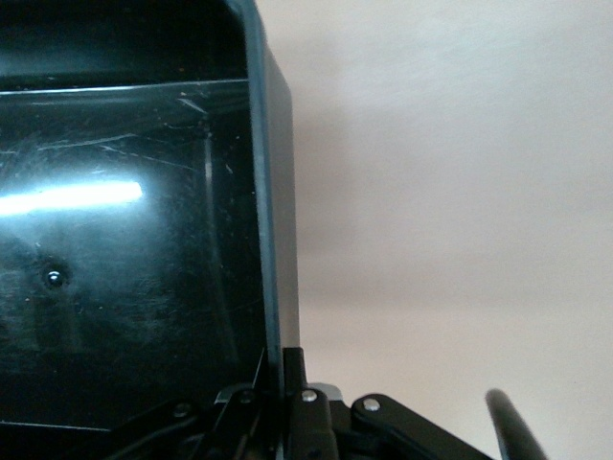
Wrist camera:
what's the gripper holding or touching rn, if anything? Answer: The rim of a black bin
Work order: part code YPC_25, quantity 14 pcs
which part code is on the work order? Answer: The part code is YPC_25.
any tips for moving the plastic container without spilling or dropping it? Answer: Grip the wall firmly, keep it level
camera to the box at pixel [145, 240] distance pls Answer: 223 mm
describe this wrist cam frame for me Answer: A black gripper is at the edge of a shiny, scratched black plastic bin that sits on a plain pale surface.
